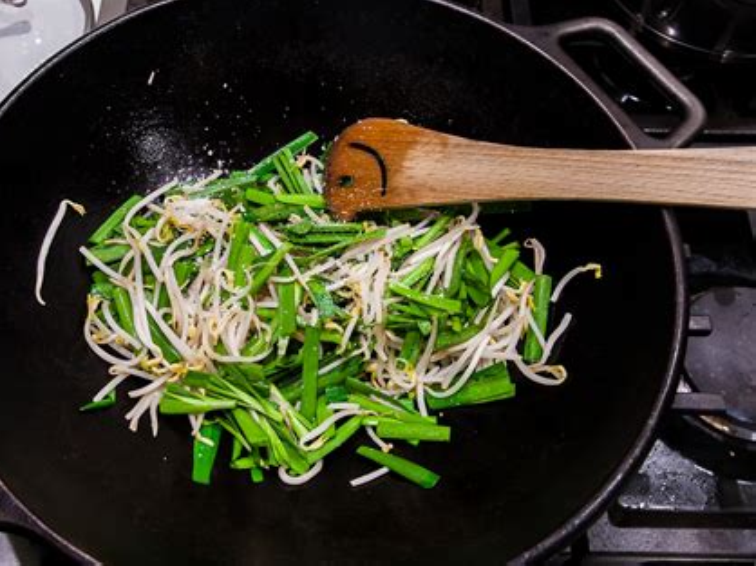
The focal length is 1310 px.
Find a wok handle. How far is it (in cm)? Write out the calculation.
Position in the image: (639, 58)
Edge pixels: (510, 26), (699, 131)
Size in the image = sqrt((699 - 510)^2 + (131 - 26)^2) = 216 px
Actual size: about 11.3 cm
Distance = focal length * actual size / size in the image = 1310 * 11.3 / 216 = 68.5 cm
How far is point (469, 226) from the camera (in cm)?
73.9
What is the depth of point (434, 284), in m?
0.735
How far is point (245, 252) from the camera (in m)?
0.736
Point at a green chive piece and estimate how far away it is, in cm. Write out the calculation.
Position in the image: (310, 373)
Edge pixels: (310, 326), (310, 420)
Size in the image = 420 - 326 = 94 px
Actual size: about 5.0 cm
Distance = focal length * actual size / size in the image = 1310 * 5.0 / 94 = 69.7 cm
